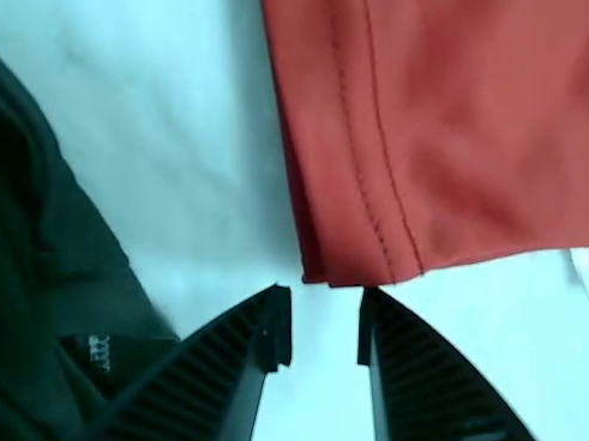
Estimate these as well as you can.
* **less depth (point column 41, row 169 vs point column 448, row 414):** Point column 448, row 414.
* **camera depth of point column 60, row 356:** 12.4 cm.
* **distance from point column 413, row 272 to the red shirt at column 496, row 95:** 4.4 cm.
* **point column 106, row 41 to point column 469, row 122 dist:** 8.1 cm.
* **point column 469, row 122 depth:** 12.1 cm.
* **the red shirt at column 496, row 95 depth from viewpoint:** 12.0 cm.
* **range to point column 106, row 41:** 11.9 cm.
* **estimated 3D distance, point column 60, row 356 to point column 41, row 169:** 4.3 cm.
